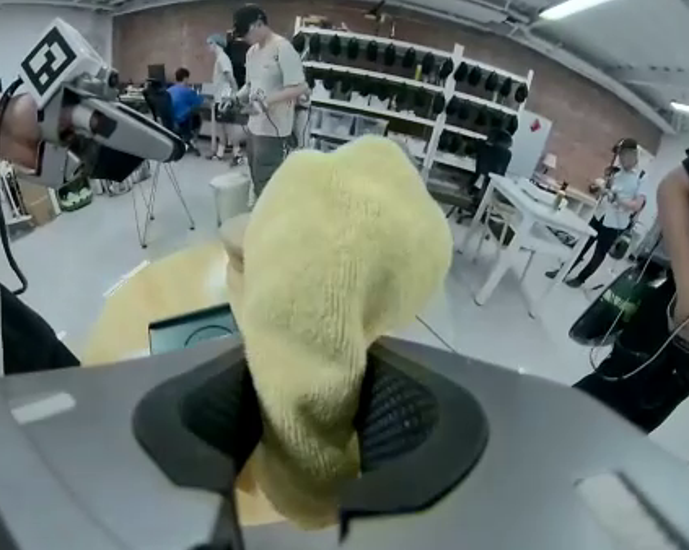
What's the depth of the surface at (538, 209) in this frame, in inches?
52.4 in
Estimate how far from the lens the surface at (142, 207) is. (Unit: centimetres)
179.6 cm
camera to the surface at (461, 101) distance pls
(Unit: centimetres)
238.1 cm
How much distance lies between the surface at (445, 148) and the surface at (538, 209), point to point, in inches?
76.5 in
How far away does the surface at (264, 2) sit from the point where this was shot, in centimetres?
215.0 cm
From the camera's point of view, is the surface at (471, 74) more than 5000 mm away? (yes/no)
No
